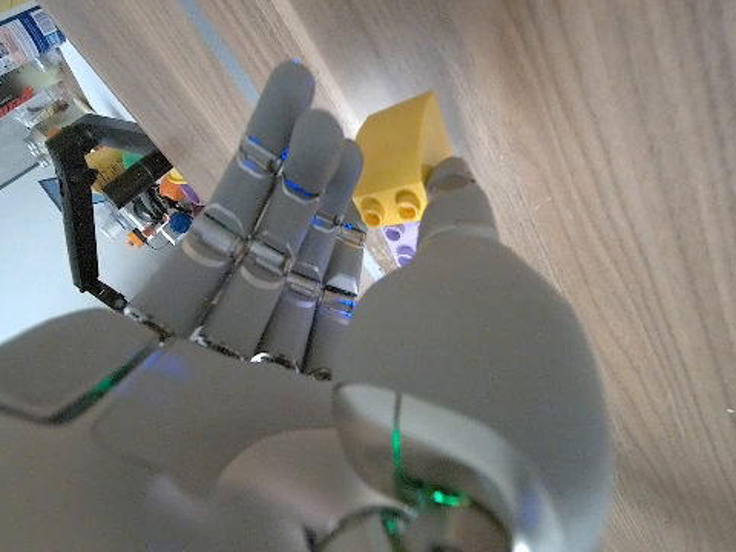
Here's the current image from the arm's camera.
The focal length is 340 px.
Q1. I want to know how far the surface at column 460, row 65 is from the legos @ column 400, row 169.
a. 2.0 centimeters b. 7.2 centimeters c. 3.8 centimeters
A1. b.

Q2. The table @ column 649, row 229 — depth?
a. 17.1 centimeters b. 8.5 centimeters
A2. a.

Q3. How far from the camera would you say the legos @ column 400, row 169 is?
a. 13.2 centimeters b. 22.2 centimeters
A3. a.

Q4. Distance from camera to the surface at column 574, row 111: does it exceed 30 centimeters?
a. No b. Yes
A4. a.

Q5. What's the distance to the surface at column 117, row 178 from the camera position?
a. 29.8 centimeters b. 12.3 centimeters c. 19.2 centimeters d. 46.4 centimeters
A5. d.

Q6. What is the true 3D distance from the table @ column 649, row 229 to the surface at column 0, row 63?
a. 57.7 centimeters b. 92.1 centimeters
A6. b.

Q7. dist the surface at column 229, row 218 to the surface at column 117, row 178?
a. 30.6 centimeters b. 49.9 centimeters
A7. b.

